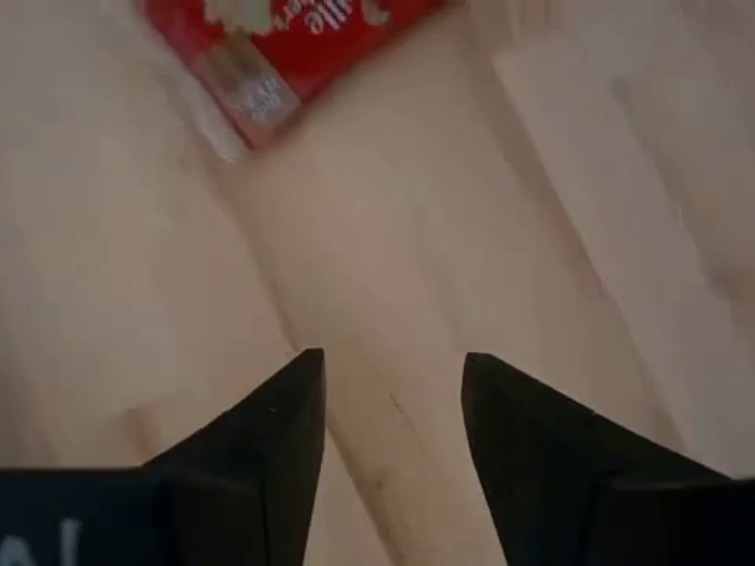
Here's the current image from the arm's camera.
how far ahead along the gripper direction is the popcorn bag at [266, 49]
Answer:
155mm
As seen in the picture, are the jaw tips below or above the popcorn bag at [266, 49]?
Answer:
below
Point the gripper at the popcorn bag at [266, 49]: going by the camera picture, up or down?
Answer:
up
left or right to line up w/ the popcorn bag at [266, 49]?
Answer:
left
